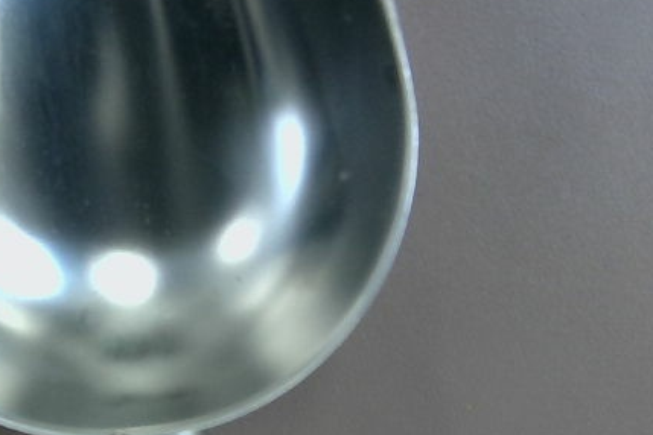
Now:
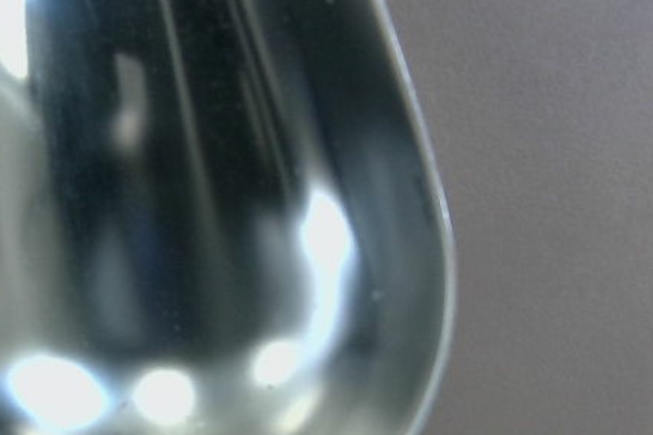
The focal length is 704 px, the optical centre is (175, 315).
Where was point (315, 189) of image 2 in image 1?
[286, 73]
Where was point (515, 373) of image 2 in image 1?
[487, 273]
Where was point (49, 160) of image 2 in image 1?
[18, 37]
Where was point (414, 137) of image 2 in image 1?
[386, 23]
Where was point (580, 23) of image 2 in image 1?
out of view
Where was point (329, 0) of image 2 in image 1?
out of view
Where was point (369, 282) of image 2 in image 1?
[339, 169]
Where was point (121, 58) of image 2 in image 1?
out of view
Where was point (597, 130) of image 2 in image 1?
[570, 23]
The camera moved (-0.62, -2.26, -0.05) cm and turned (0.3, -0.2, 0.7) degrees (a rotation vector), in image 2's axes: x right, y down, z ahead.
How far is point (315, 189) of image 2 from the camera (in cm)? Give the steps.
In image 1: (286, 73)
Lens distortion: small
With the camera's turn undone = (286, 73) rotated by (-0.3, 0.2, -0.7) degrees = (285, 76)
Parallax in y = 76 - 189 = -113 px
Pixels from centre = 76 - 315 = -239 px
Depth = (focal length × move down - pixels from centre × move ahead) / parallax = (704 × (-2.26) - (-239) × (-0.05)) / (-113) = (-1591.04 - 11.95) / (-113) = -1602.99 / (-113) = 14.2 cm
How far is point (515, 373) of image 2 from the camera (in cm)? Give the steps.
In image 1: (487, 273)
Lens distortion: small
With the camera's turn undone = (487, 273) rotated by (-0.3, 0.2, -0.7) degrees = (489, 273)
Parallax in y = 273 - 373 = -100 px
Pixels from centre = 273 - 315 = -42 px
Depth = (focal length × move down - pixels from centre × move ahead) / parallax = (704 × (-2.26) - (-42) × (-0.05)) / (-100) = (-1591.04 - 2.1) / (-100) = -1593.14 / (-100) = 15.9 cm
